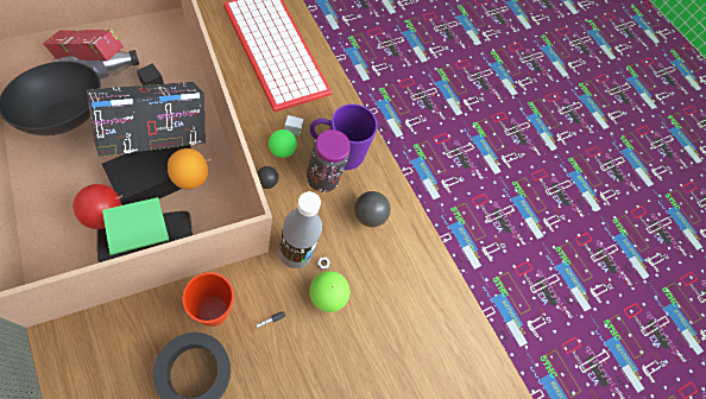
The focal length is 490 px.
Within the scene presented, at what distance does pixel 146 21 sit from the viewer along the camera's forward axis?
39.99 inches

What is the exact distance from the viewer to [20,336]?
4.154ft

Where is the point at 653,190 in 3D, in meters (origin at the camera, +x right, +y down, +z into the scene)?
(1.126, -0.037, 1.957)

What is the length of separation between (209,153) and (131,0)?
1.248 feet

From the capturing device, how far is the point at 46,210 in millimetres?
819

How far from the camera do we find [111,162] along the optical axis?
32.12 inches

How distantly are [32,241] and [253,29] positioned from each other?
603 millimetres

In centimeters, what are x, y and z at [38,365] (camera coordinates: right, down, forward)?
(-48.4, 25.5, 73.0)

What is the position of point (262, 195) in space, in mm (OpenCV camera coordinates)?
(-138, -7, 730)

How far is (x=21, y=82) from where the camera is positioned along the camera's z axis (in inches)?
33.22

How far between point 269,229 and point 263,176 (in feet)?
0.501

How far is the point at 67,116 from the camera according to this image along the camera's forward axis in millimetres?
855

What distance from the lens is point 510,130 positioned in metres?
1.948

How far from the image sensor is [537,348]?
5.305ft

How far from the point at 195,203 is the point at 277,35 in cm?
42.2

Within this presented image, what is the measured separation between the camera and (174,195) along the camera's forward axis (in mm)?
876
